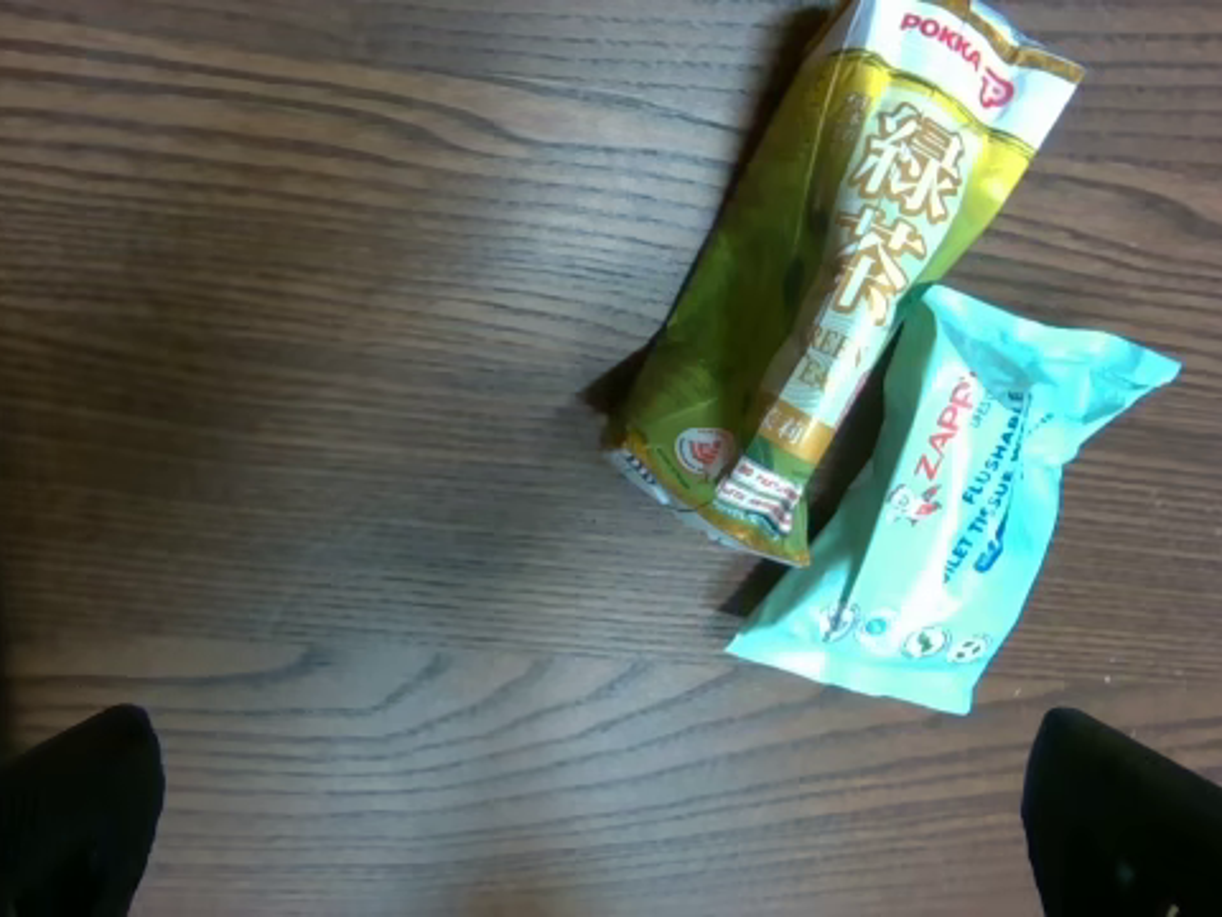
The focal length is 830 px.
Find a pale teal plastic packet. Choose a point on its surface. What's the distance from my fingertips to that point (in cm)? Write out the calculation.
Where the fingertips would meet: pixel (570, 754), depth: about 9.5 cm
Pale teal plastic packet: pixel (889, 620), depth: about 23.2 cm
Ahead = object depth - fingertip depth = 23.2 - 9.5 = 13.7 cm
Right of the fingertips: about 8.8 cm
Down from the fingertips: about 1.1 cm
Distance = sqrt(ahead^2 + right^2 + down^2) = sqrt(13.7^2 + 8.8^2 + 1.1^2) = 16.3 cm
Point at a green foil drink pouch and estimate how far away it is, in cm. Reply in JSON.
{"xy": [922, 103], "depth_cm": 17.2}
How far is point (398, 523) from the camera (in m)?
0.240
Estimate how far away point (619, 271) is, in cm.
22.6
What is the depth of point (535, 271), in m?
0.224
